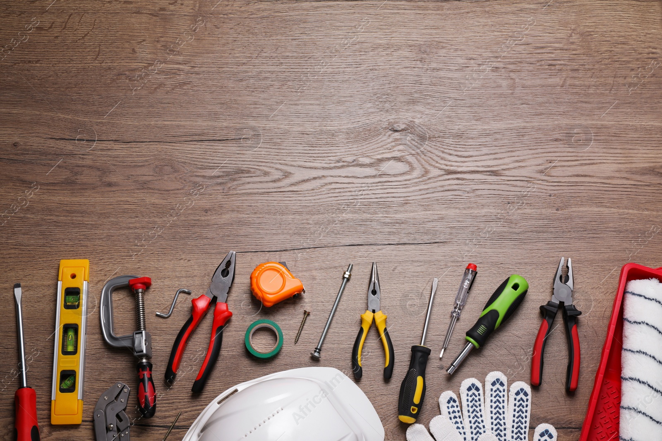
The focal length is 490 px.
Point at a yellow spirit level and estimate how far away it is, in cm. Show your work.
Pixel: (70, 343)
Edge pixels: (65, 424), (74, 260)
Apparent span = sqrt((74 - 65)^2 + (424 - 260)^2) = 164 px
True span: about 22.3 cm
Distance = focal length * true span / apparent span = 490 * 22.3 / 164 = 66.6 cm
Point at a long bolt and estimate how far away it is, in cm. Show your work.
Pixel: (333, 312)
Edge pixels: (314, 358), (351, 264)
Apparent span = sqrt((351 - 314)^2 + (358 - 264)^2) = 101 px
True span: about 13.9 cm
Distance = focal length * true span / apparent span = 490 * 13.9 / 101 = 67.4 cm
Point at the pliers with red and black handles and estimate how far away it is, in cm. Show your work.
Pixel: (197, 317)
Edge pixels: (190, 389), (233, 251)
Apparent span = sqrt((233 - 190)^2 + (389 - 251)^2) = 145 px
True span: about 19.5 cm
Distance = focal length * true span / apparent span = 490 * 19.5 / 145 = 65.9 cm
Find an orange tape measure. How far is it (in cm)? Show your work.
Pixel: (274, 283)
Edge pixels: (250, 279), (305, 290)
Apparent span = sqrt((305 - 250)^2 + (290 - 279)^2) = 56 px
True span: about 7.7 cm
Distance = focal length * true span / apparent span = 490 * 7.7 / 56 = 67.4 cm
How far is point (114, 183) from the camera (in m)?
0.72
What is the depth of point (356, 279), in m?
0.70
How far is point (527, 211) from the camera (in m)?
0.72
